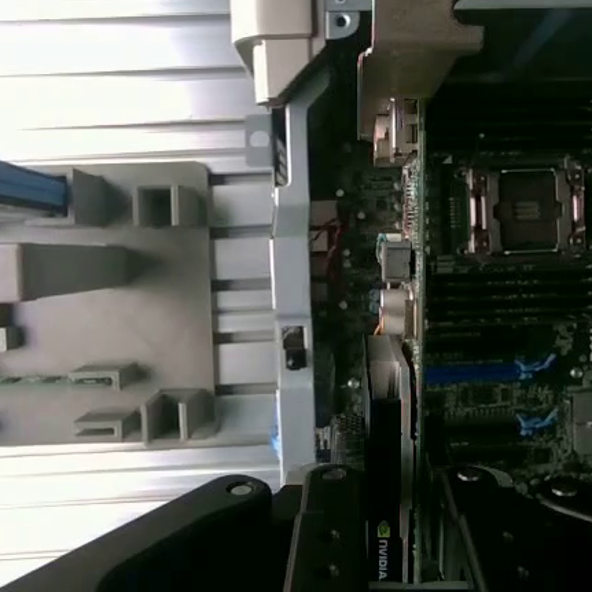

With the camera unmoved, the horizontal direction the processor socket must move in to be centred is left.
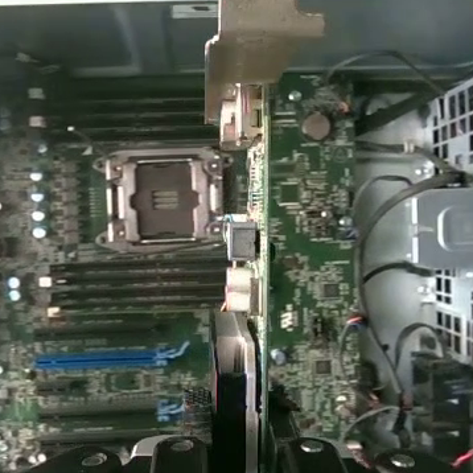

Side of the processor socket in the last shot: left.
